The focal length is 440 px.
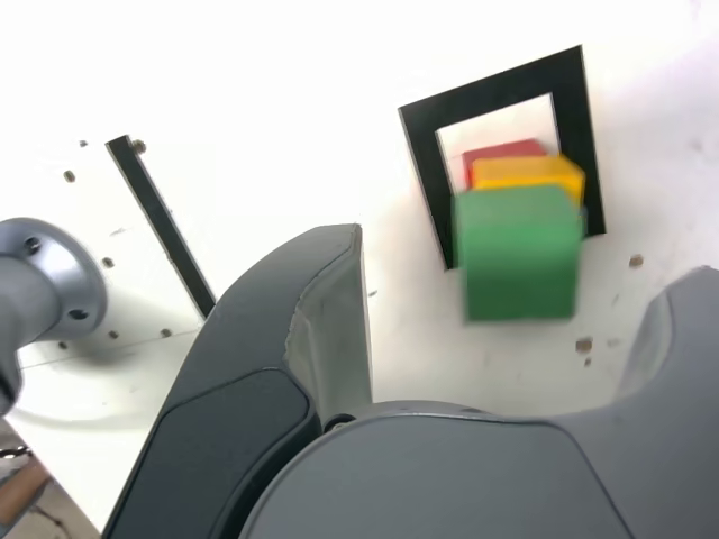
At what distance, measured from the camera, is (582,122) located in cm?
23.6

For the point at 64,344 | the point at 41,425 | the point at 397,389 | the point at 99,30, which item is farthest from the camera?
the point at 41,425

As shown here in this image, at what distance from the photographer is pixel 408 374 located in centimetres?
33.0

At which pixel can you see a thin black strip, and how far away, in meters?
[163, 225], 0.310 meters

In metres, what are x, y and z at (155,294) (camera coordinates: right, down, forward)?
(-0.155, 0.019, 0.339)

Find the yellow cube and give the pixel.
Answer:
(528, 172)

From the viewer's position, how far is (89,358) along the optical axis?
384mm

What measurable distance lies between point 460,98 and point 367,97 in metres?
0.051

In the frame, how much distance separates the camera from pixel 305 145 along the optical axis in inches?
10.53

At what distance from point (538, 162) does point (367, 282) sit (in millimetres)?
138

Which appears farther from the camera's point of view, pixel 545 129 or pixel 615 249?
pixel 615 249

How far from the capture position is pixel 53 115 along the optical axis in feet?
0.944

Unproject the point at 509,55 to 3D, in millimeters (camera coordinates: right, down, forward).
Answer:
(80, -112, 228)

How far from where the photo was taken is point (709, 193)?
9.45 inches

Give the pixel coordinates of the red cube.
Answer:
(500, 151)

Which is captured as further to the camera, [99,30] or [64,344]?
[64,344]

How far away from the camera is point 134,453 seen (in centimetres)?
43.4

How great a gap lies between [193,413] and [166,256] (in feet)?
0.914

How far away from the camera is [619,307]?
278 mm

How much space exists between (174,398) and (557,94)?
240 millimetres

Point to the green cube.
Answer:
[518, 253]
